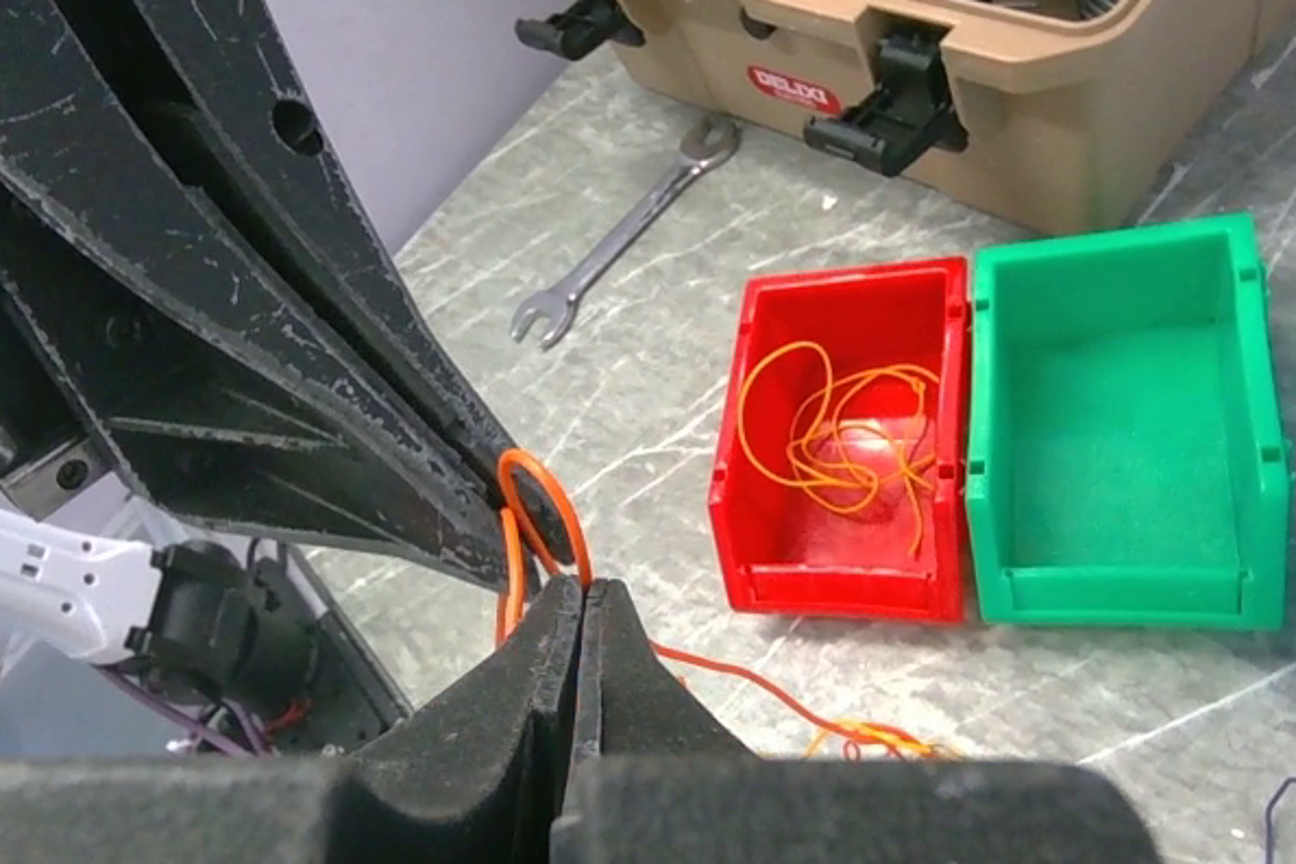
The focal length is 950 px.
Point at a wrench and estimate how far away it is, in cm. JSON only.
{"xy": [619, 238], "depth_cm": 70.4}
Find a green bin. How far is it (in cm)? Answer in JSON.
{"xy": [1118, 466], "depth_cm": 47.5}
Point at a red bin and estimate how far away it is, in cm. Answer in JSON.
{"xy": [835, 588], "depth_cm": 47.6}
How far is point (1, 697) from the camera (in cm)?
79.3
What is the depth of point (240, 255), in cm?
13.8
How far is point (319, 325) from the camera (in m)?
0.142
